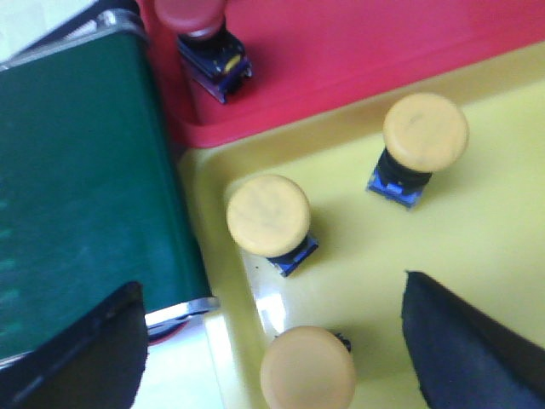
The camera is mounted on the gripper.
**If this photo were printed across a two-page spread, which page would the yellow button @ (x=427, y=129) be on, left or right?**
Right

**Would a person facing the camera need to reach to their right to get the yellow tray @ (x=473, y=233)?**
No

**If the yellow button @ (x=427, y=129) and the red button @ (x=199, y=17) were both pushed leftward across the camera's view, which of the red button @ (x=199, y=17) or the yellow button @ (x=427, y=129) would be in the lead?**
The red button

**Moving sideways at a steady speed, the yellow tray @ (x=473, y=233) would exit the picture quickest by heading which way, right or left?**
Right

